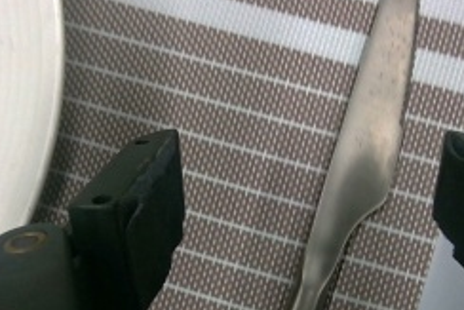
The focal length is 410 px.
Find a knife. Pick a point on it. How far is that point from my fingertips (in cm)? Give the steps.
Where the fingertips would meet: at (299, 157), depth ≈ 10.8 cm
Knife: at (373, 137), depth ≈ 13.8 cm
Ahead = object depth − fingertip depth = 13.8 − 10.8 = 3.0 cm
Right of the fingertips ≈ 2.6 cm
Down from the fingertips ≈ -0.8 cm
Straight-line distance = √(ahead² + right² + down²) = √(3.0² + 2.6² + (-0.8)²) = 4.0 cm
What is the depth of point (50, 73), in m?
0.114
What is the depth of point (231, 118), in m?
0.143
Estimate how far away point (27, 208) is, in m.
0.108
